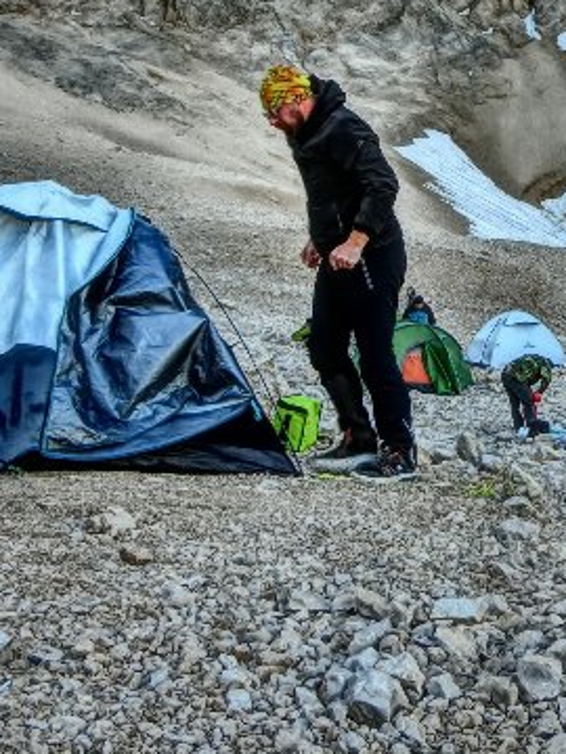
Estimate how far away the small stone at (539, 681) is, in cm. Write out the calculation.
Edges: (514, 676), (563, 676)
Real span: about 15.9 cm
Span in pixels = 563 - 514 = 49 px
Focal length: about 1020 px
Depth = focal length * real span / span in pixels = 1020 * 15.9 / 49 = 331.0 cm
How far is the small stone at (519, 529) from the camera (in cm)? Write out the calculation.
Edges: (493, 529), (540, 530)
Real span: about 22.2 cm
Span in pixels = sqrt((540 - 493)^2 + (530 - 529)^2) = 47 px
Depth = focal length * real span / span in pixels = 1020 * 22.2 / 47 = 481.8 cm
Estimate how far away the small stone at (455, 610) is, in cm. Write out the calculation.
Edges: (430, 609), (487, 610)
Real span: about 20.8 cm
Span in pixels = sqrt((487 - 430)^2 + (610 - 609)^2) = 57 px
Depth = focal length * real span / span in pixels = 1020 * 20.8 / 57 = 372.2 cm
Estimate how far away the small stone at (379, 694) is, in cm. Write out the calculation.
Edges: (344, 698), (406, 698)
Real span: about 19.2 cm
Span in pixels = 406 - 344 = 62 px
Depth = focal length * real span / span in pixels = 1020 * 19.2 / 62 = 315.9 cm
